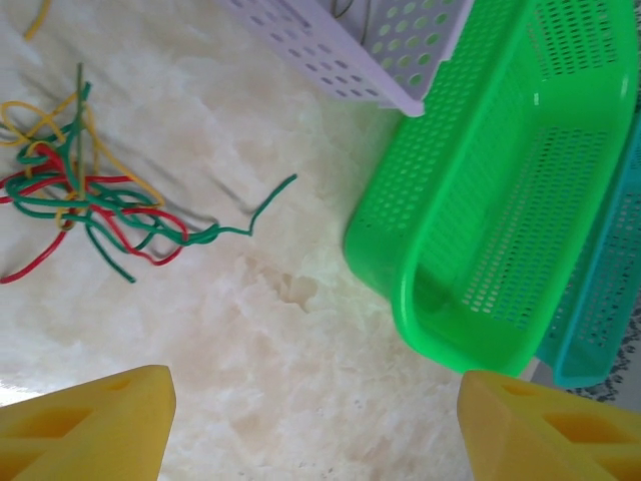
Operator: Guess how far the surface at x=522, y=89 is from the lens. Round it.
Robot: 45 cm
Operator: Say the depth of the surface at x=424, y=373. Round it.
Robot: 47 cm
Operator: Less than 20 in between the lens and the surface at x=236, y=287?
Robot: Yep
